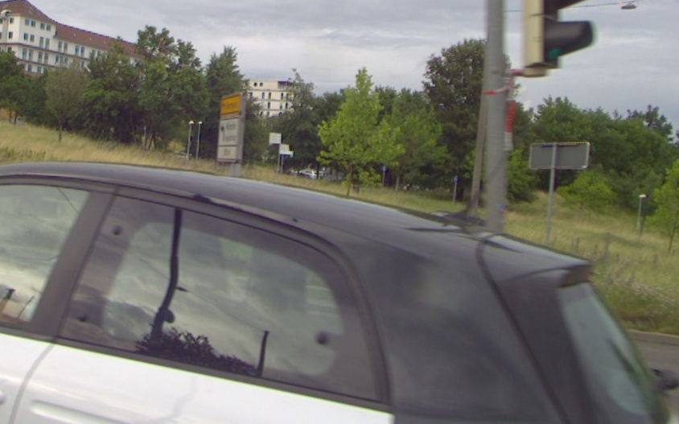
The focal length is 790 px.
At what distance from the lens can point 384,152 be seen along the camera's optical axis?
4003cm

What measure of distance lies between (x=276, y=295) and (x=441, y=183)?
233ft

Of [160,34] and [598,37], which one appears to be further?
[160,34]

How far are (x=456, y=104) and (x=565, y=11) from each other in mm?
70942

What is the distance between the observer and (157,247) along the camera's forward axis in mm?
1998

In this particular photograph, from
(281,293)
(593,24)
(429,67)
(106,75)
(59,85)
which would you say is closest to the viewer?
(281,293)

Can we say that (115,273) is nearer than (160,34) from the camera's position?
Yes

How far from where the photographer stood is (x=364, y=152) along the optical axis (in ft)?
131

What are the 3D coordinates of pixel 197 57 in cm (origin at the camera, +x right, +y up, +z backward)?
(-1317, 1389, -7284)

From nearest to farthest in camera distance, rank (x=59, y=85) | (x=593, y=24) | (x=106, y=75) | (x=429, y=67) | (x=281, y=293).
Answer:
(x=281, y=293)
(x=593, y=24)
(x=59, y=85)
(x=106, y=75)
(x=429, y=67)

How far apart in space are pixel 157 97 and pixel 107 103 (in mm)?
4699

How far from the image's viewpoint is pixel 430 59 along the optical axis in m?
75.7

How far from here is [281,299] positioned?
10.3 feet

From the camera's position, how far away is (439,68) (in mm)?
75145

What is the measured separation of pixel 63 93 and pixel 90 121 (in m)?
18.8

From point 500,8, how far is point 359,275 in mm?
3335

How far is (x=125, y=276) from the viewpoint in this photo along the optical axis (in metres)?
3.62

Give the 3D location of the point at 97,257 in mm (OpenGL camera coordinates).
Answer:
(-1122, -208, -3588)

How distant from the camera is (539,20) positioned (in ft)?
15.7

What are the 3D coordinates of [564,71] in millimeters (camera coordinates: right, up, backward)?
(1283, 799, -5003)

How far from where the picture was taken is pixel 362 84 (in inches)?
1579

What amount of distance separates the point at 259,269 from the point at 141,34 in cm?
7341

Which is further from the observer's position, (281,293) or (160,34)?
(160,34)
